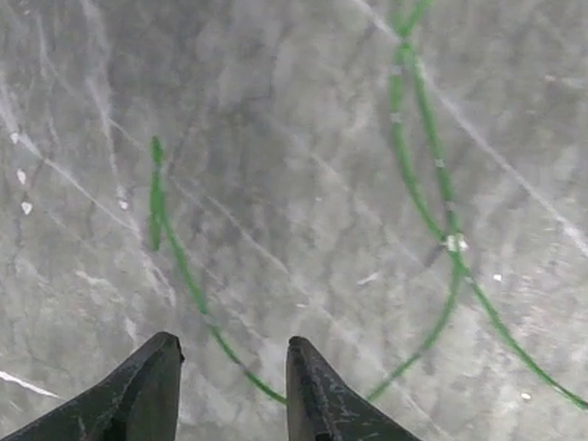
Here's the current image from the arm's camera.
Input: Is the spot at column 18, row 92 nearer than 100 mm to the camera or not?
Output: no
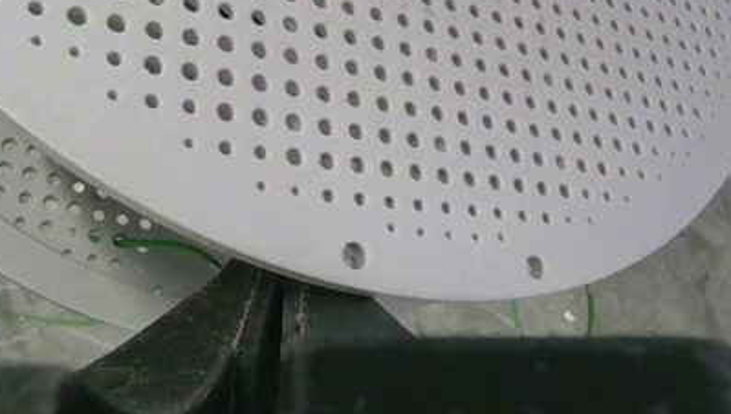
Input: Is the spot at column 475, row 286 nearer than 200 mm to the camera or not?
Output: yes
